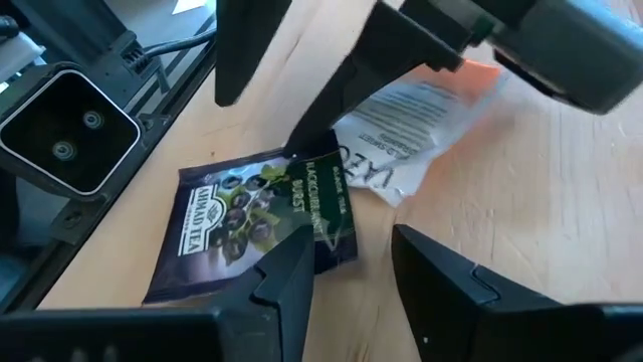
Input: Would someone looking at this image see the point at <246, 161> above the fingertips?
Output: Yes
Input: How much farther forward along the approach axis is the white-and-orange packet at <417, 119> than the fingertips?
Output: 4.0 centimeters
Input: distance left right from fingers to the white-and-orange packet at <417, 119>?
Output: Right: 2.7 centimeters
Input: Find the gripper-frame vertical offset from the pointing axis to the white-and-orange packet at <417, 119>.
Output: Up: 3.2 centimeters
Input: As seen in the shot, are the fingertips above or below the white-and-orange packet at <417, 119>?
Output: Below
